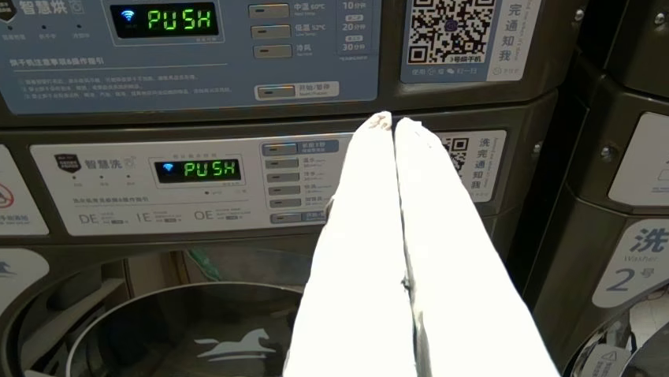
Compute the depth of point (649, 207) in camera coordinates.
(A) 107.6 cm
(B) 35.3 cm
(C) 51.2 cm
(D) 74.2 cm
C
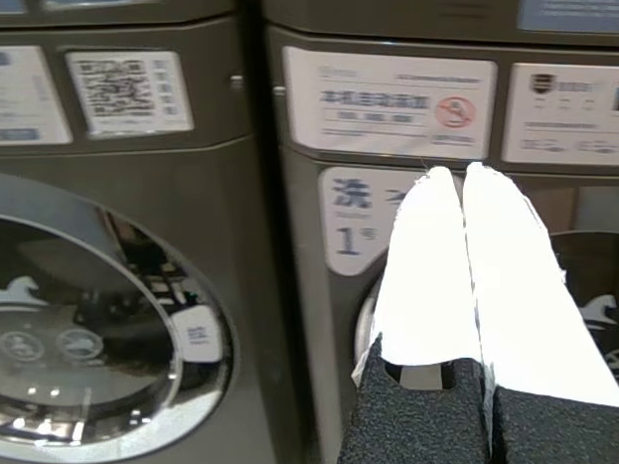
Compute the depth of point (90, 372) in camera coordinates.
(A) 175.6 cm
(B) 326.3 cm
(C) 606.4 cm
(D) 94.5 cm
D
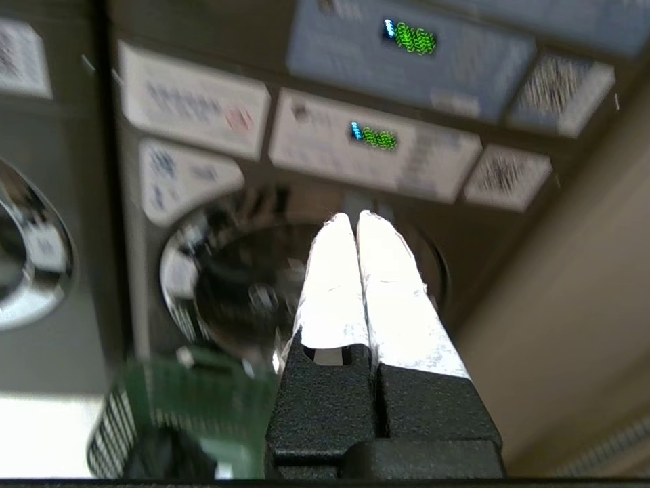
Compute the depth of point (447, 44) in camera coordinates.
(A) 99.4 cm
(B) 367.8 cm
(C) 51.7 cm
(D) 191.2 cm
C
